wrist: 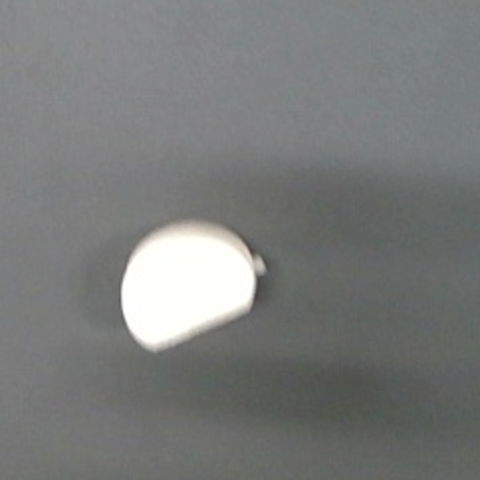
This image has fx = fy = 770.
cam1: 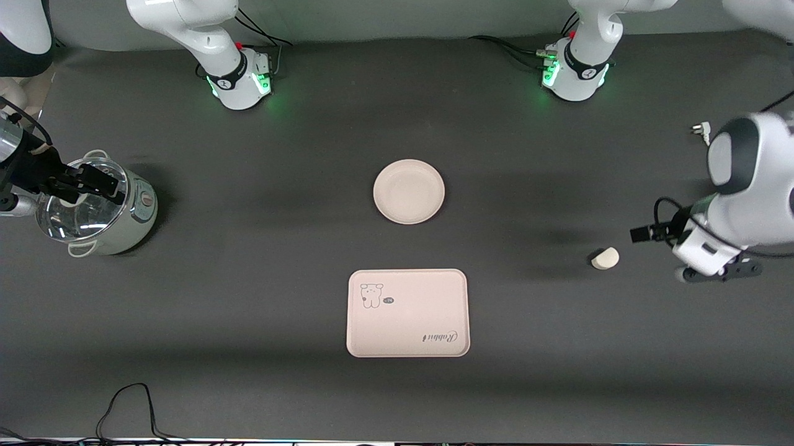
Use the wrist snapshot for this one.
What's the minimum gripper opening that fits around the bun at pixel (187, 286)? 2.6 inches
